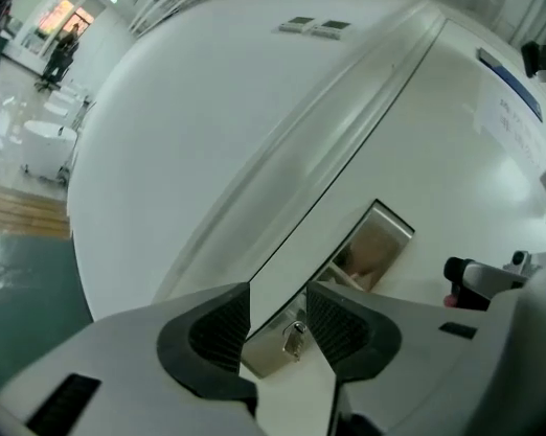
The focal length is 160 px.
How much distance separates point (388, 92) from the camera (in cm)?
18.0

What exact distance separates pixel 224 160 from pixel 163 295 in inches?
10.68

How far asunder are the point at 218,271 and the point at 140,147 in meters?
0.34

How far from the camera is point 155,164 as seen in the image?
0.28 m

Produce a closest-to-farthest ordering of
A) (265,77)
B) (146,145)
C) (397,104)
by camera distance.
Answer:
(397,104) < (265,77) < (146,145)

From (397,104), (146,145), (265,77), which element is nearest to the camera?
(397,104)

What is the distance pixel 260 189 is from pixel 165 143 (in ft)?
0.81

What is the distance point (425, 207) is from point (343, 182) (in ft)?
0.40

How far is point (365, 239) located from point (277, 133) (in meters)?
0.19

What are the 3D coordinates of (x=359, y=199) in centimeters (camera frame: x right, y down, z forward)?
(11.4, -2.4, 19.1)

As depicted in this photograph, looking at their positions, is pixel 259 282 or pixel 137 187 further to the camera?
pixel 137 187

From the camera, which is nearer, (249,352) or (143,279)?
(249,352)

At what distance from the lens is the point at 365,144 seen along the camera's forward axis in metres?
0.19

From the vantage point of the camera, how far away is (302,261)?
205 mm

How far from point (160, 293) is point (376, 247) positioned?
365 mm

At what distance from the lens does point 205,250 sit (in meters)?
0.23

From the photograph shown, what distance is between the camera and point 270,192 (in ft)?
0.70

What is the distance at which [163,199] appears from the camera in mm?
289

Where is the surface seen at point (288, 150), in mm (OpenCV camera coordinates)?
(21, -93, 204)

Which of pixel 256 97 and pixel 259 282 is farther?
pixel 256 97

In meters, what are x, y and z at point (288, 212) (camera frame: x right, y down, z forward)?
(0.021, -0.007, 0.214)

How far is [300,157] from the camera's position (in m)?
0.20

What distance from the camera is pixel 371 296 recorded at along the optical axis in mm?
64
